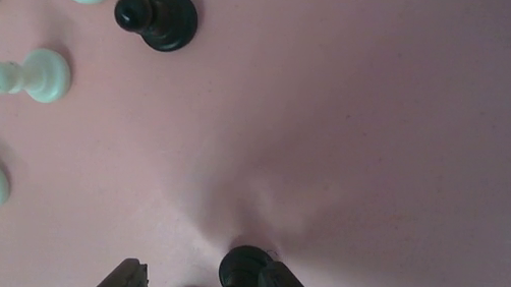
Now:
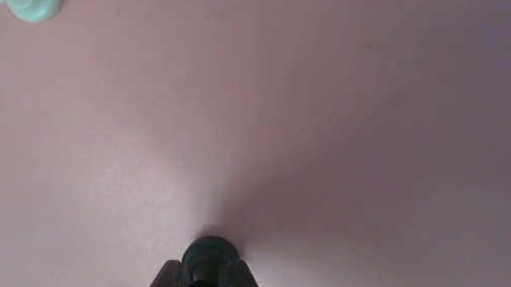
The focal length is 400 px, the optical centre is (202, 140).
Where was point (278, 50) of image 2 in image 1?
[264, 120]
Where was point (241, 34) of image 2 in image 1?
[229, 107]
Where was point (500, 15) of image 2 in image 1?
[469, 84]
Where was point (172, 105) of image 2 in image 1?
[172, 172]
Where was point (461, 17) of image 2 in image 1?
[433, 86]
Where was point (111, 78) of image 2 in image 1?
[117, 149]
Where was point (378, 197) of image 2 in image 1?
[369, 256]
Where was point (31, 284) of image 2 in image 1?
out of view
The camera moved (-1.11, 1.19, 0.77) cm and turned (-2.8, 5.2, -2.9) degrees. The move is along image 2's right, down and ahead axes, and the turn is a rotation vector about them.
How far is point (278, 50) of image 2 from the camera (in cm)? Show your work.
Same point in image 1: (264, 120)
Lens distortion: small
Without the rotation = (264, 120) rotated by (2.8, -5.2, 2.9) degrees = (229, 103)
Shift in y = 103 − 50 = 53 px
Pixels from centre = 103 − 140 = -37 px
Depth = (focal length × move down − pixels from centre × move ahead) / shift = (400 × 1.19 − (-37) × 0.77) / 53 = (476 − (-28.49)) / 53 = 504.49 / 53 = 9.5 cm
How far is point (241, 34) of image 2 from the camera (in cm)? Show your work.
Same point in image 1: (229, 107)
Lens distortion: small
Without the rotation = (229, 107) rotated by (2.8, -5.2, 2.9) degrees = (195, 88)
Shift in y = 88 − 34 = 54 px
Pixels from centre = 88 − 140 = -52 px
Depth = (focal length × move down − pixels from centre × move ahead) / shift = (400 × 1.19 − (-52) × 0.77) / 54 = (476 − (-40.04)) / 54 = 516.04 / 54 = 9.6 cm
